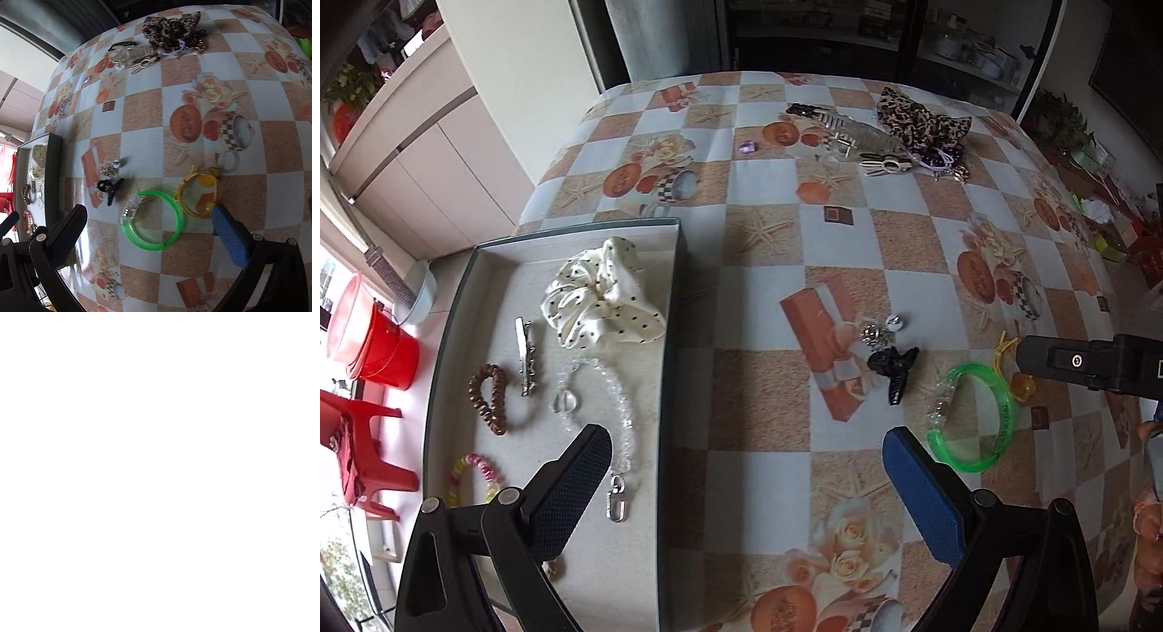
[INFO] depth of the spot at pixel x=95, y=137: 23.1 centimetres
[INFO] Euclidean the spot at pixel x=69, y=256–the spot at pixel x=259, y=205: 33.4 centimetres
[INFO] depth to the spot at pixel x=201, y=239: 14.8 centimetres
